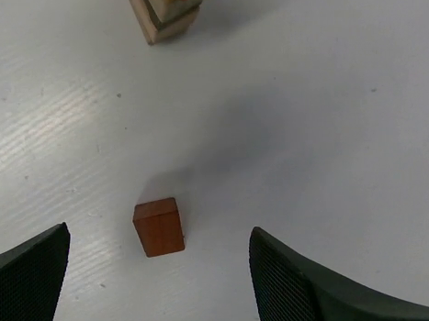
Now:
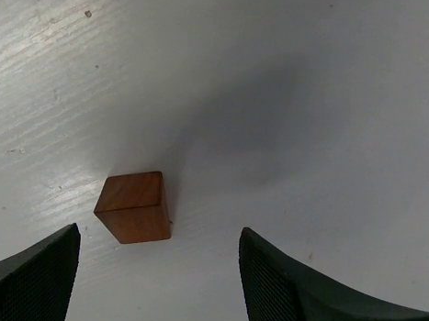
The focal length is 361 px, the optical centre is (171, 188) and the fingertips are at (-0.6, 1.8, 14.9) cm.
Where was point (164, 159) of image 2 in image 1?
[176, 189]
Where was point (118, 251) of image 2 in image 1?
[146, 264]
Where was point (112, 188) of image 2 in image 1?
[141, 209]
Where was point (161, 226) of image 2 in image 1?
[178, 236]
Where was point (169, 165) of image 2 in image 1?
[180, 193]
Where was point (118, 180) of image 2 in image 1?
[144, 205]
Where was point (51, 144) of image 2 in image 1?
[95, 184]
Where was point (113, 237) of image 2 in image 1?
[142, 249]
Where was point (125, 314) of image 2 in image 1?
[153, 319]
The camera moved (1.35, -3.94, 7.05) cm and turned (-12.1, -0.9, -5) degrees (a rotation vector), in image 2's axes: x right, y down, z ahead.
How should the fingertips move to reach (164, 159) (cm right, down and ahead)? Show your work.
Match in image 1: (176, 189)
Lens distortion: small
Without the rotation = (176, 189) rotated by (12.1, 0.9, 5) degrees = (185, 112)
Disparity in y = 112 - 159 = -47 px
Pixels from centre = 112 - 188 = -76 px
Depth = (focal length · move down - pixels from centre · move ahead) / disparity = (361 · (-3.94) - (-76) · 7.05) / (-47) = (-1422.34 - (-535.8)) / (-47) = -886.54 / (-47) = 18.9 cm
Right of the camera = (x - centre x) · depth / focal length = (164 - 171) · 18.9 / 361 = -0.4 cm
Down from the camera = (y - centre y) · depth / focal length = (159 - 188) · 18.9 / 361 = -1.5 cm
From the fingertips = (right, down, depth) - fingertips = (-0.4, -1.5, 18.9) - (-0.6, 1.8, 14.9) = (0.2, -3.3, 4.0) cm
Would closing now pinch that exact spot? no
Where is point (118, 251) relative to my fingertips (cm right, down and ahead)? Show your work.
Match in image 1: (146, 264)
Lens distortion: small
Without the rotation = (146, 264) rotated by (12.1, 0.9, 5) degrees = (149, 185)
Disparity in y = 185 - 251 = -66 px
Pixels from centre = 185 - 188 = -3 px
Depth = (focal length · move down - pixels from centre · move ahead) / disparity = (361 · (-3.94) - (-3) · 7.05) / (-66) = (-1422.34 - (-21.15)) / (-66) = -1401.19 / (-66) = 21.2 cm
Right of the camera = (x - centre x) · depth / focal length = (118 - 171) · 21.2 / 361 = -3.1 cm
Down from the camera = (y - centre y) · depth / focal length = (251 - 188) · 21.2 / 361 = 3.7 cm
From the fingertips = (right, down, depth) - fingertips = (-3.1, 3.7, 21.2) - (-0.6, 1.8, 14.9) = (-2.5, 1.9, 6.3) cm
Would closing now pinch that exact spot? no
